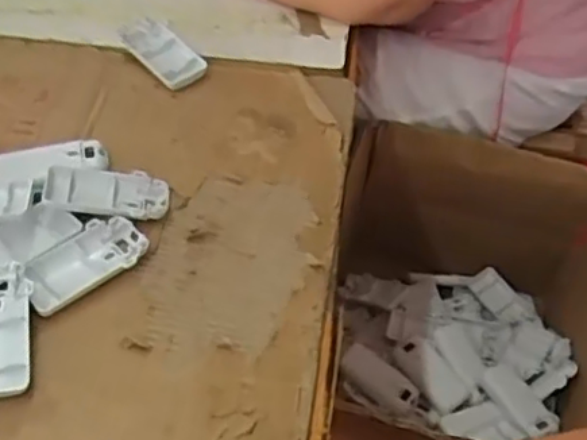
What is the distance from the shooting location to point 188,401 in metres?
0.494

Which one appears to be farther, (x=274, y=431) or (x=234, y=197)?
(x=234, y=197)

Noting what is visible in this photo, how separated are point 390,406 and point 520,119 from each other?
348 mm

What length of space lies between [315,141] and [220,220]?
12.0 cm

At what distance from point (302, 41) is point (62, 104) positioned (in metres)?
0.233

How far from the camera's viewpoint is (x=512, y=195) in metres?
0.900

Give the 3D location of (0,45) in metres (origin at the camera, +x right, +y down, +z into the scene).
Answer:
(-0.277, -0.165, 0.722)

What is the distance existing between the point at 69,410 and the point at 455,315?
579 millimetres

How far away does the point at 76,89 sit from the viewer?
0.676m

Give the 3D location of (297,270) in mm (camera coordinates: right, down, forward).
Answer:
(3, 37, 571)

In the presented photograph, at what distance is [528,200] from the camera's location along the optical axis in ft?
2.950

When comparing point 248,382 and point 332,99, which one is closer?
point 248,382

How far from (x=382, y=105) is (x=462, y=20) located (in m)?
0.121

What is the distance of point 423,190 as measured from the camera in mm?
948

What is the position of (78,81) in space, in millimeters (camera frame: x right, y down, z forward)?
(-192, -124, 684)

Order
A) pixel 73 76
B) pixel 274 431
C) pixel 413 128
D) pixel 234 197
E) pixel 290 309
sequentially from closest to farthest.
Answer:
pixel 274 431, pixel 290 309, pixel 234 197, pixel 73 76, pixel 413 128

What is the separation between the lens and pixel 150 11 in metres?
0.758

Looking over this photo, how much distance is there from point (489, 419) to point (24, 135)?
1.770ft

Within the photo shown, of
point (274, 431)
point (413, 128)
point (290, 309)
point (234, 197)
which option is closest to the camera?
point (274, 431)

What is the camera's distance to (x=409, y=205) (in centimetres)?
97.5

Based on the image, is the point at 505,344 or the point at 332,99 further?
the point at 505,344

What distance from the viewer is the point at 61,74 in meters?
0.690

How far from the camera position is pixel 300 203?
0.618 metres
